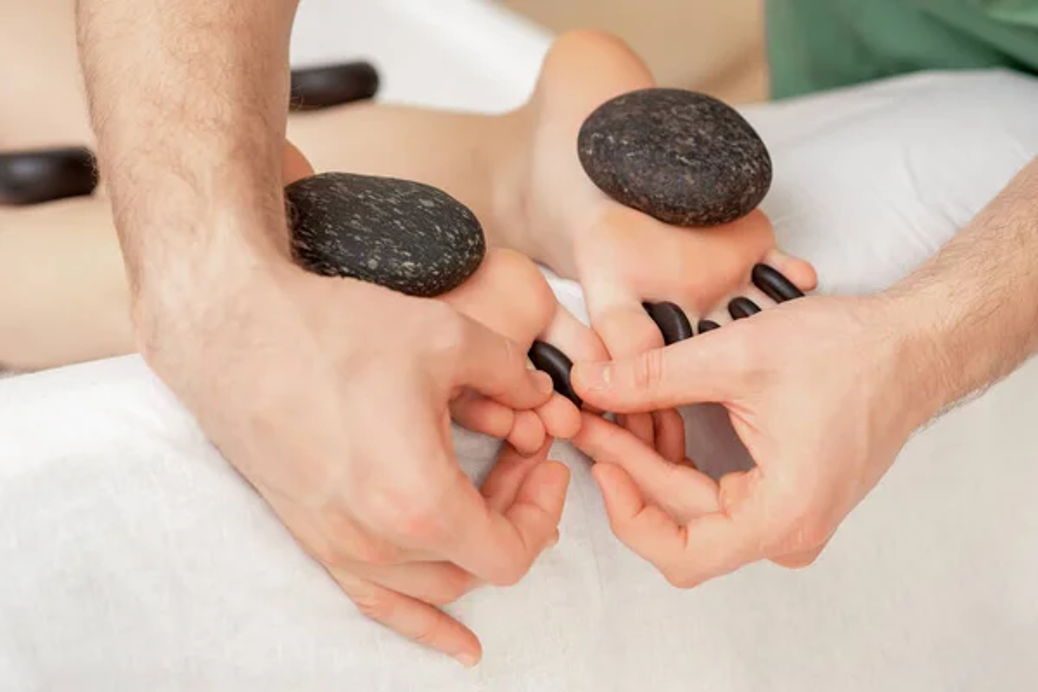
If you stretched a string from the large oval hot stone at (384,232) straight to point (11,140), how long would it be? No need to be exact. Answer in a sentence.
It's about 46 centimeters.
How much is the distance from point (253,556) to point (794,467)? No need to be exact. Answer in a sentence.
It's about 23 centimeters.
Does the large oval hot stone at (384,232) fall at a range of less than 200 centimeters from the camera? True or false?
True.
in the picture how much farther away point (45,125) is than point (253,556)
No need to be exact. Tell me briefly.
by 42 centimeters
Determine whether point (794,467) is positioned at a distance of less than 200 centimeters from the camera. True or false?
True.
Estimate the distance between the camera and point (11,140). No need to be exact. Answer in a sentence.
The depth is 113 centimeters.
